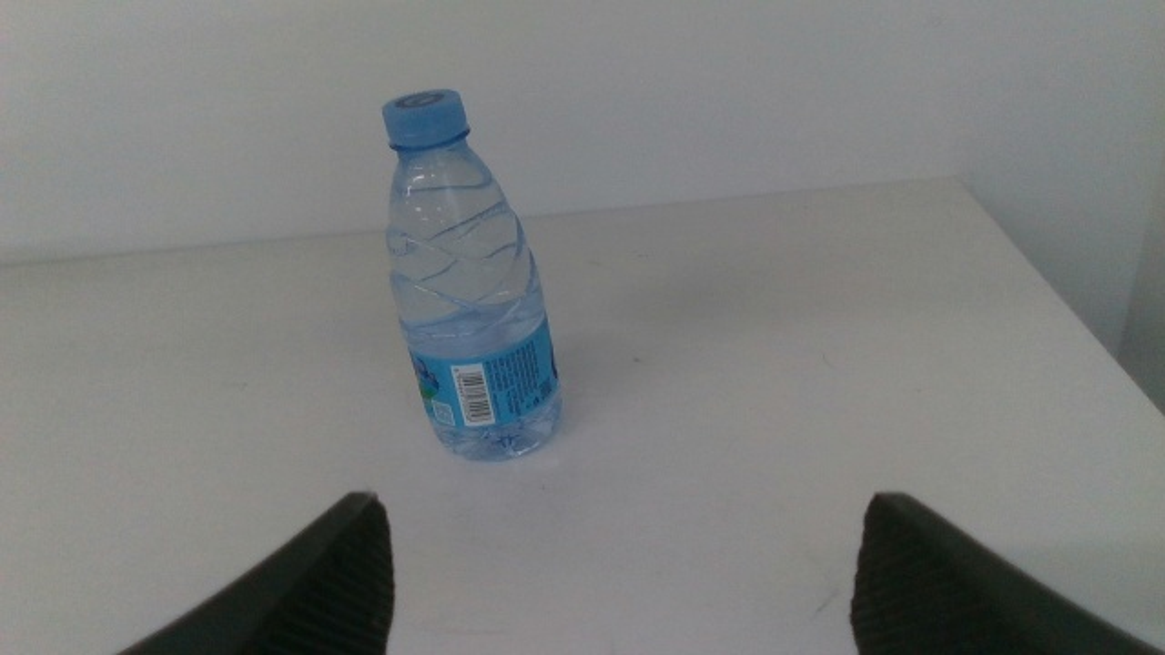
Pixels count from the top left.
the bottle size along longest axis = 16.7 centimetres
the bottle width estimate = 6.1 centimetres
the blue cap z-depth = 31.5 centimetres
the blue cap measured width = 3.0 centimetres
